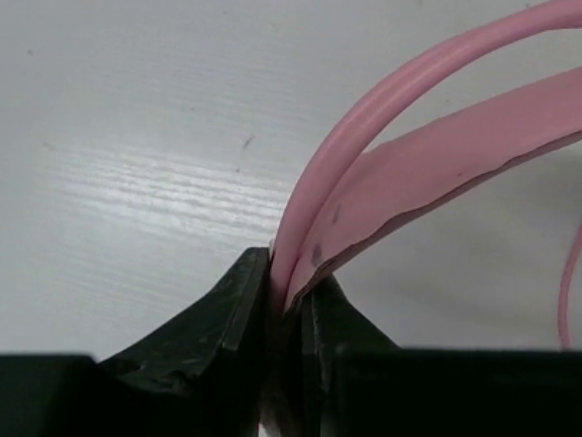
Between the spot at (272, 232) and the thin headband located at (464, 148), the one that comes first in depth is the thin headband located at (464, 148).
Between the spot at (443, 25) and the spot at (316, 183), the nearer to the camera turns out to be the spot at (316, 183).
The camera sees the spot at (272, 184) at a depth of 0.322 meters.
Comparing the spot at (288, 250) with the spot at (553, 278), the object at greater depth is the spot at (553, 278).
